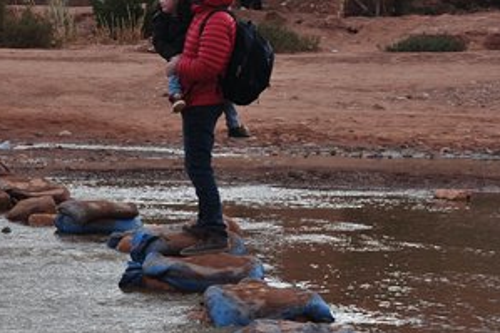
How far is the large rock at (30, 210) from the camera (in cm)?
999.2
